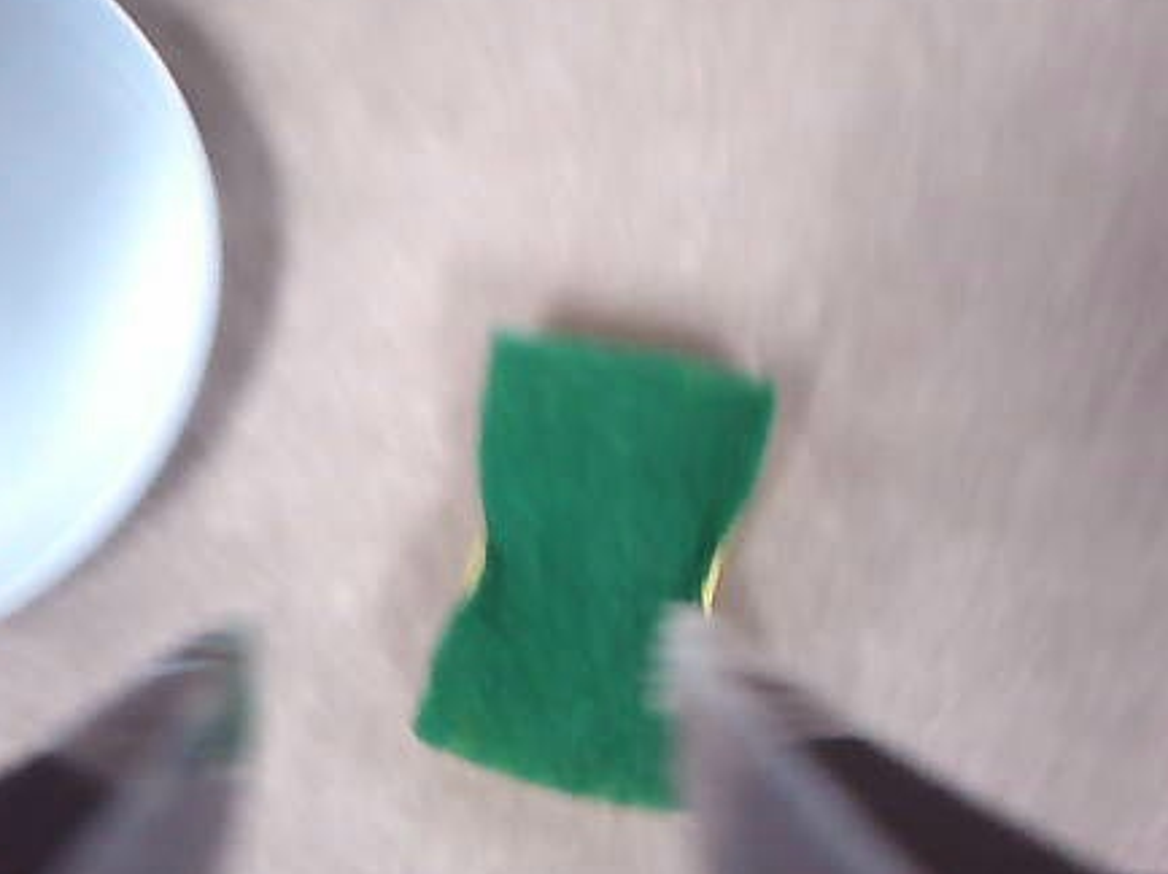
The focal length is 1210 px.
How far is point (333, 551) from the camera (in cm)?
31.9
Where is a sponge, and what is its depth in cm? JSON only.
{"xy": [619, 454], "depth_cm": 27.9}
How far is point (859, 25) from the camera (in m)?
0.326
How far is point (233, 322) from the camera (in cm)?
33.3
